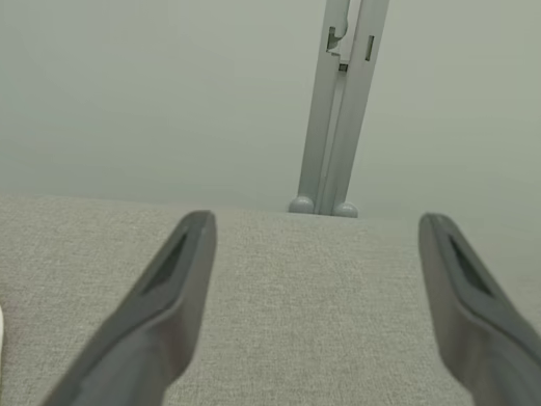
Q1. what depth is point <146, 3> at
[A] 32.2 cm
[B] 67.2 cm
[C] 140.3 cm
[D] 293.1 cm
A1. [B]

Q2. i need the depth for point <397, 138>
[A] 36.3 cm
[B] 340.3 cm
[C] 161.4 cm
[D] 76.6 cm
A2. [D]

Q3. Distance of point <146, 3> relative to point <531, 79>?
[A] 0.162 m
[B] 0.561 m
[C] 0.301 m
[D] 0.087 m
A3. [B]

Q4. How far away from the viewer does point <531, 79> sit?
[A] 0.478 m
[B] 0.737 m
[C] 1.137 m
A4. [B]

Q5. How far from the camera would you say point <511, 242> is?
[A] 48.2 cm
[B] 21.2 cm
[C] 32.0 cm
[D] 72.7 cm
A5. [A]

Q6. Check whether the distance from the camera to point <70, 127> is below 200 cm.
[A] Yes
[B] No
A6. [A]

